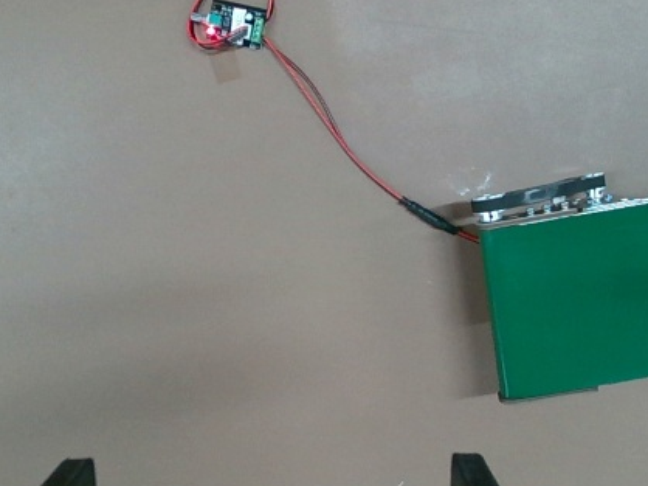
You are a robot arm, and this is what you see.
### How long does the small circuit board near (239, 22) measure from end to end? Give it in metres. A rough figure will do. Number only.
0.05

### Verify: width of the small circuit board near (239, 22) > 0.07 m?
no

### Please report the distance between the lens and the small circuit board near (239, 22). Give it in metres. A rough figure will do. Number only.
0.53

